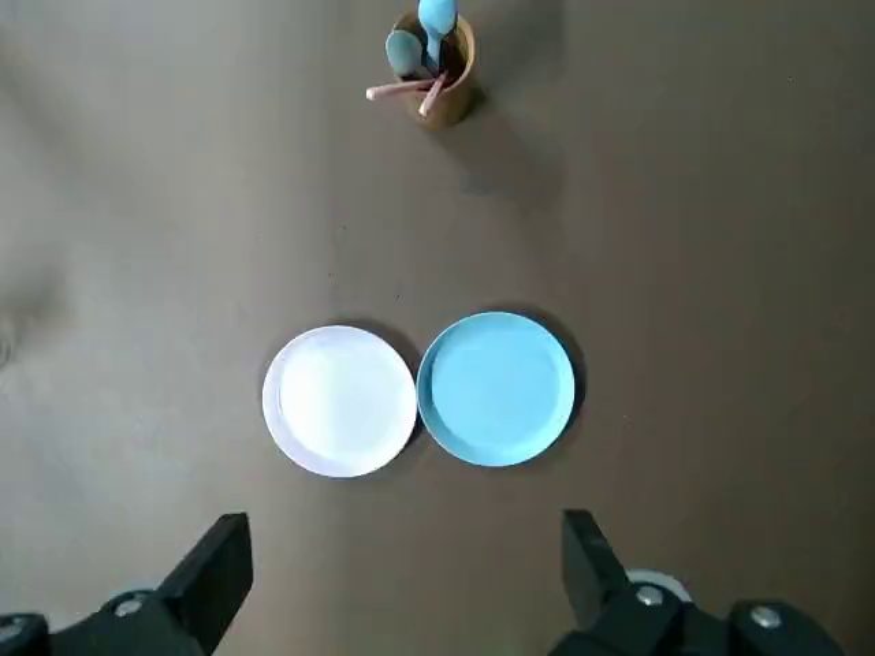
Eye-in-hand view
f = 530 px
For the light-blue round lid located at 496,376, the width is 183 mm.
